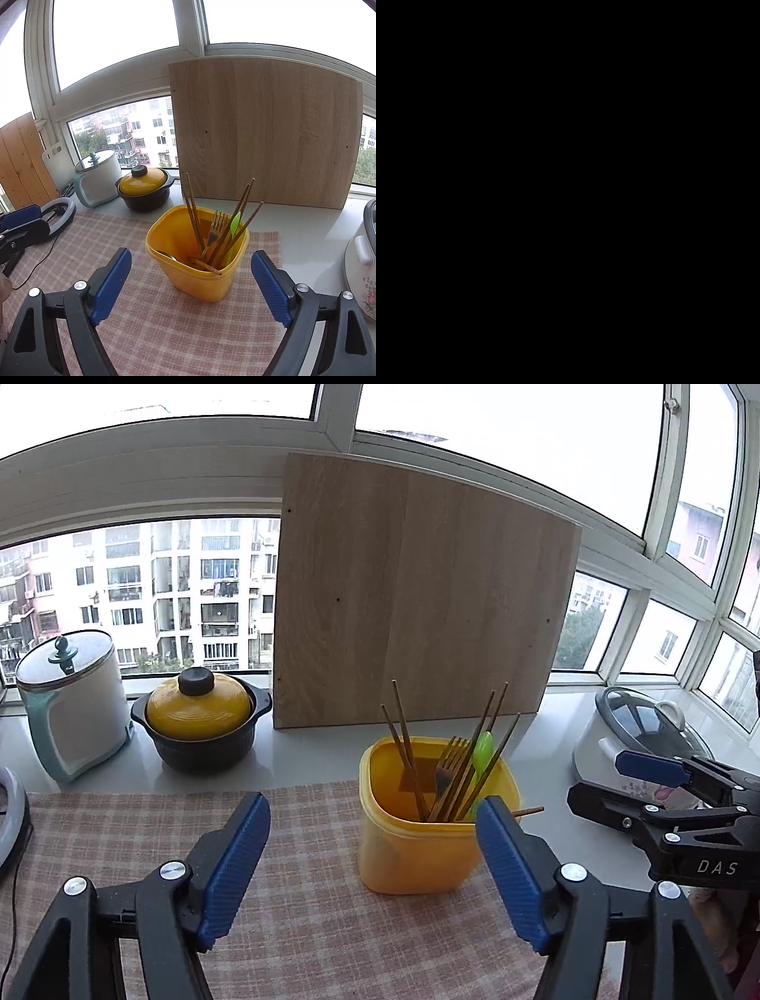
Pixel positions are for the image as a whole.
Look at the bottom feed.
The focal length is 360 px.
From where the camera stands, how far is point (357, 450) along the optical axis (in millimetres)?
465

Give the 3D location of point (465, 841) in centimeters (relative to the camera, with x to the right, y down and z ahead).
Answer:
(7.2, 12.3, 27.6)

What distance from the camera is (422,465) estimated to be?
20.01 inches

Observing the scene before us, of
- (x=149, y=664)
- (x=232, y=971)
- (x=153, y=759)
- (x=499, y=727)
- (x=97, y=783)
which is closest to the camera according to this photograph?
(x=232, y=971)

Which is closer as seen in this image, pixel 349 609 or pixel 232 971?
pixel 232 971

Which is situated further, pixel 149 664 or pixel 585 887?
pixel 149 664

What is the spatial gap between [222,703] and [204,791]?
0.118m

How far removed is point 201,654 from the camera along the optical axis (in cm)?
59.1

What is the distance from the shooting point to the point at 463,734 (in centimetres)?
63.1

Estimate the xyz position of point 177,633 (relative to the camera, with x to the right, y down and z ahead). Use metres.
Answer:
(-0.353, -0.105, 0.556)

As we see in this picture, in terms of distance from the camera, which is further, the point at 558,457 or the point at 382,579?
the point at 558,457

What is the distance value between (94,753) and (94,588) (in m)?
0.285

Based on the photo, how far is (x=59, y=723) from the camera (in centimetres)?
31.5

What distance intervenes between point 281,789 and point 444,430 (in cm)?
64.4

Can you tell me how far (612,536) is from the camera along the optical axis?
708 millimetres

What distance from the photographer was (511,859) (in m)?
0.089

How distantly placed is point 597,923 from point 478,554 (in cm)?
56.3

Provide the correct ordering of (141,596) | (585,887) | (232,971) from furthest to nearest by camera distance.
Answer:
(141,596)
(232,971)
(585,887)

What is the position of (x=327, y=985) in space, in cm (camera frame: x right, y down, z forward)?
(-4.6, 26.6, 24.4)

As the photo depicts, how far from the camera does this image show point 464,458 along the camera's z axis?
20.66 inches

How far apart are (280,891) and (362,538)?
17.84 inches

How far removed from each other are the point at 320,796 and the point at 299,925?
0.595 feet

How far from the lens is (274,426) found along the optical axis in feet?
1.243
